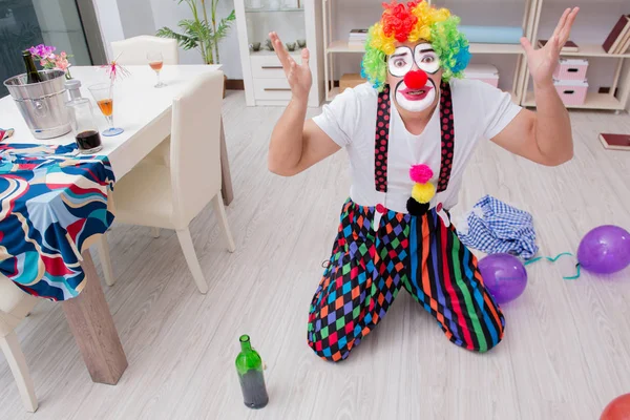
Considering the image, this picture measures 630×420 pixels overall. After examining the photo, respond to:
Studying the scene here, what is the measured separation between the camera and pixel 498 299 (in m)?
1.71

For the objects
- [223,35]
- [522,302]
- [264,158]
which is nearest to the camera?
[522,302]

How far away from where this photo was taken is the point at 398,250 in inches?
62.2

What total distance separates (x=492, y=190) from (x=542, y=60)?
137cm

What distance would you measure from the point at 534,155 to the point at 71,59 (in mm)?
3602

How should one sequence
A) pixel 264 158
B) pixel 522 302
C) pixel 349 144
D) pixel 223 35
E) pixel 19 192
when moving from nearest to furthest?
pixel 19 192 → pixel 349 144 → pixel 522 302 → pixel 264 158 → pixel 223 35

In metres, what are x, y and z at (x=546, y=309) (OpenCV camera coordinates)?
(0.81, 0.35, 1.75)

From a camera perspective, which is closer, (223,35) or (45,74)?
(45,74)

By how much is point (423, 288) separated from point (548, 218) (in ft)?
3.14

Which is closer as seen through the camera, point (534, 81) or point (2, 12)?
point (534, 81)

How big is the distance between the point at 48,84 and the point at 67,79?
65cm

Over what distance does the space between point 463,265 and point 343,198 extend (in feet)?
3.20

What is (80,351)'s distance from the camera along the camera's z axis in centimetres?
157

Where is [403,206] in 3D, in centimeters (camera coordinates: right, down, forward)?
(27, -1, 151)

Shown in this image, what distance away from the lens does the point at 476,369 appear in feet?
5.06

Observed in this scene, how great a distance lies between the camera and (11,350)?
4.52 ft

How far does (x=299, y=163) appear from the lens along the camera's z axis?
141 centimetres

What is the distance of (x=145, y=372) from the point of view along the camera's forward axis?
5.26 feet

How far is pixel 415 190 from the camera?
55.7 inches

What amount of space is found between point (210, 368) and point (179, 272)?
1.83 ft

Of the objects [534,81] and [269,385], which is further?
[269,385]

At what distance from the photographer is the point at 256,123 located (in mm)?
3494

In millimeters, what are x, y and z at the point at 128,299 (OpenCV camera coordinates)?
(-708, 341, 1909)
